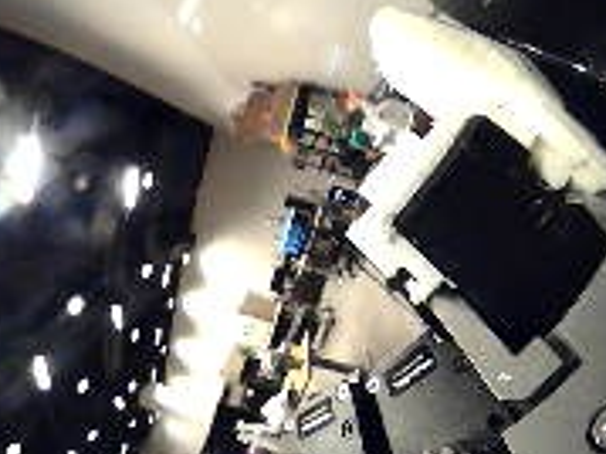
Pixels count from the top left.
**what depth is the spot at (228, 235) at
[m] Leave out the unit.**
5.62

**Is the spot at (103, 127) nearer to the camera than the spot at (160, 25), or the other way round?**
spot at (160, 25)

**Is the distance from the camera to the spot at (265, 188) greater than the distance to the spot at (69, 262)? Reply YES or NO.**
YES

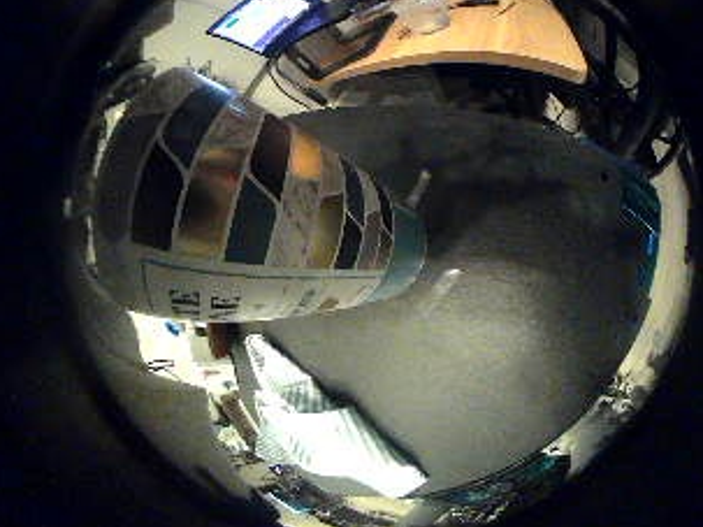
**what depth is the spot at (502, 305) at
[m] Leave out the unit.**
0.10

**Is the spot at (263, 356) nearer to the camera than the spot at (393, 66), or the other way round?**
spot at (393, 66)

**Is the distance from the camera to the spot at (465, 170) greater than the distance to the spot at (416, 142)? Reply YES or NO.**
NO

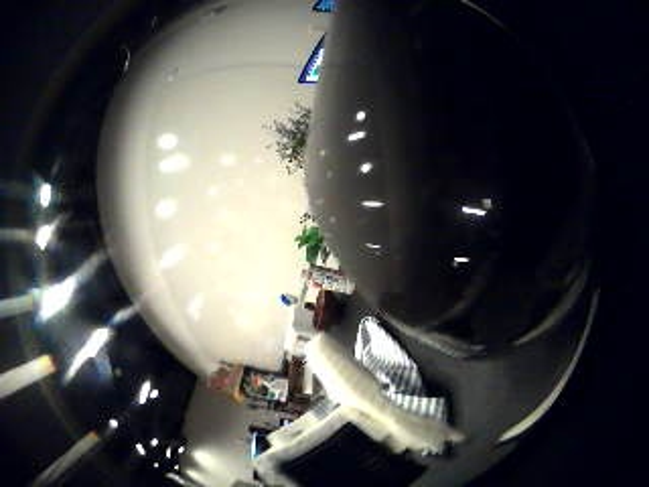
**what depth is the spot at (347, 339) at
[m] Leave out the unit.**
0.46

**Is the spot at (220, 232) nearer to the camera than the spot at (220, 358), or the other way round?**
spot at (220, 232)

